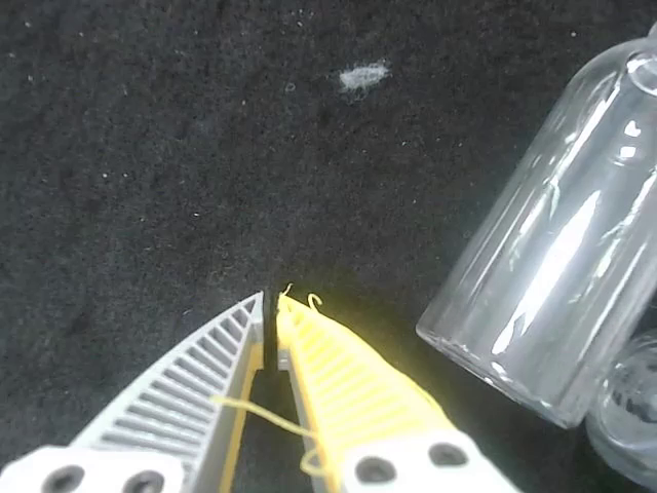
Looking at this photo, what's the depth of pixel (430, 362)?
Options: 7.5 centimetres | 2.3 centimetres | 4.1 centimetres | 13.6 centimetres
13.6 centimetres
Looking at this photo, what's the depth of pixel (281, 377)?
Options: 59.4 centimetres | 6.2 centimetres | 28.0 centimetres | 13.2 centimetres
13.2 centimetres
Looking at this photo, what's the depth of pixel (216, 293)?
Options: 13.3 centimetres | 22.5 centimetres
13.3 centimetres
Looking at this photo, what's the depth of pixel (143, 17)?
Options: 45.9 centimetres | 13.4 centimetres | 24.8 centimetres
13.4 centimetres
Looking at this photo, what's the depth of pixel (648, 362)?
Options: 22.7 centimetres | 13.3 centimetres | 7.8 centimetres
13.3 centimetres
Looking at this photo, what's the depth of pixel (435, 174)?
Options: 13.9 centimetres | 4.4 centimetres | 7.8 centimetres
13.9 centimetres
